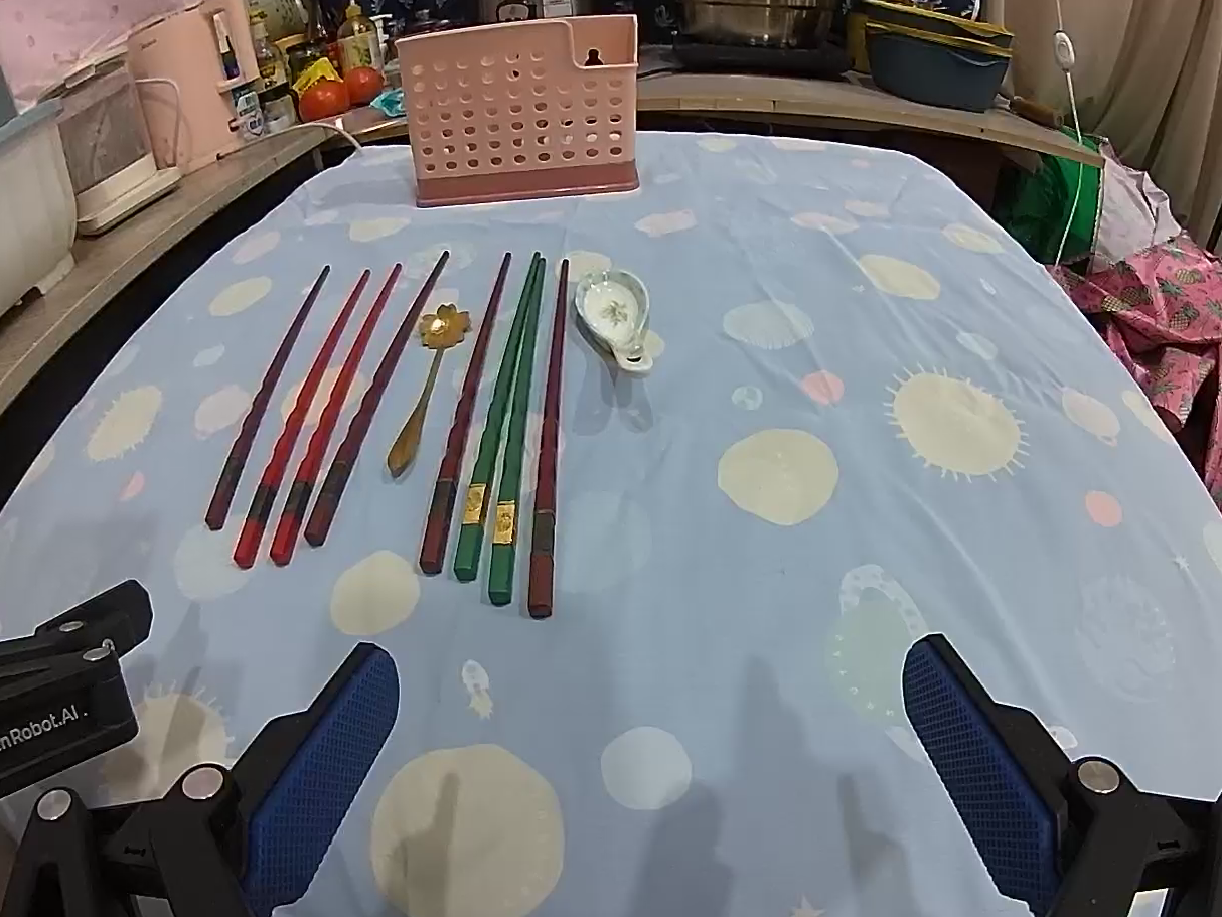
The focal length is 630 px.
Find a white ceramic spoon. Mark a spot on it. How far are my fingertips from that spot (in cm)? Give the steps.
Where the fingertips would meet: pixel (659, 646), depth ~ 12.9 cm
White ceramic spoon: pixel (615, 310), depth ~ 31.6 cm
Ahead = object depth - fingertip depth = 31.6 - 12.9 = 18.7 cm
Right of the fingertips ~ -2.1 cm
Down from the fingertips ~ -12.1 cm
Distance = sqrt(ahead**2 + right**2 + down**2) = sqrt(18.7**2 + (-2.1)**2 + (-12.1)**2) = 22.4 cm
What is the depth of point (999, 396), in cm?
26.8
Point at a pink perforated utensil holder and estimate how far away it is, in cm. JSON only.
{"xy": [524, 111], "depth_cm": 40.8}
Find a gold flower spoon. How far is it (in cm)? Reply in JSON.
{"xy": [429, 380], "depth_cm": 28.2}
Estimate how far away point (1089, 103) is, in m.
0.91
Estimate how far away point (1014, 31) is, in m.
0.84
